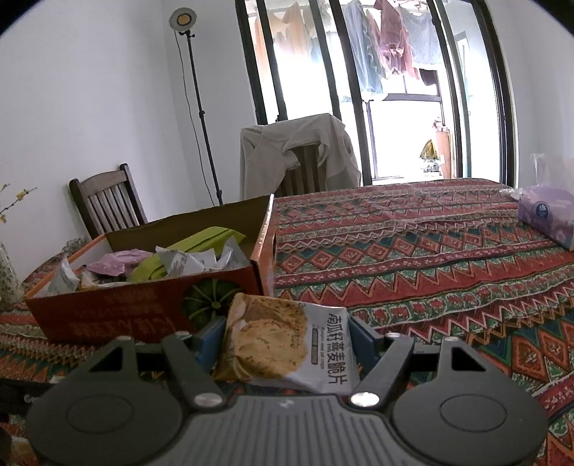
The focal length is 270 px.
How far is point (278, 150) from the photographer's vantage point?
110.9 centimetres

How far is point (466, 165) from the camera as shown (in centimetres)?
186.5

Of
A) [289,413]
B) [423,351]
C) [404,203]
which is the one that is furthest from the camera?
[404,203]

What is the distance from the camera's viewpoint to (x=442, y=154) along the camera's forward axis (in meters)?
3.172

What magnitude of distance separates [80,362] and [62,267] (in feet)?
0.416

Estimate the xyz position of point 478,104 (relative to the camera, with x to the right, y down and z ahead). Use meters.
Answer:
(1.749, -1.421, 1.666)

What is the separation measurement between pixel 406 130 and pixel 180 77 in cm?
289.7

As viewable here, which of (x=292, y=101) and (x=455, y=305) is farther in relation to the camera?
(x=292, y=101)

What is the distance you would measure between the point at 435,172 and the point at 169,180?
3425 millimetres

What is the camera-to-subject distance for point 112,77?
90.6 cm

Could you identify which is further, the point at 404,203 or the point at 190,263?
the point at 404,203

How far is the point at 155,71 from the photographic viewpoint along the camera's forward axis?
131.3 cm

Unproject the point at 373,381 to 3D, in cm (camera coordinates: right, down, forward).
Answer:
(2.3, 3.3, 6.4)

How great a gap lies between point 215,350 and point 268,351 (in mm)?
23

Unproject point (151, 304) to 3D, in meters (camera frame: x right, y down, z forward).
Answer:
(-0.115, 0.039, 0.202)

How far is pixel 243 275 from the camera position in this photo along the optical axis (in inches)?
7.51

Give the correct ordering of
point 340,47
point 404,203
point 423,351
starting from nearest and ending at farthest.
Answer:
point 423,351
point 404,203
point 340,47

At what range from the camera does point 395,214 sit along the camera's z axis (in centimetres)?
43.4

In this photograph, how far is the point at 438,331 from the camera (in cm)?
18.2

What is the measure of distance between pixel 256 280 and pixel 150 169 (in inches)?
59.02

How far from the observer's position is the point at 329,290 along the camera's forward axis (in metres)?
0.268

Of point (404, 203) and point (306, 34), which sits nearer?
point (404, 203)

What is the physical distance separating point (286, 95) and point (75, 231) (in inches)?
65.64
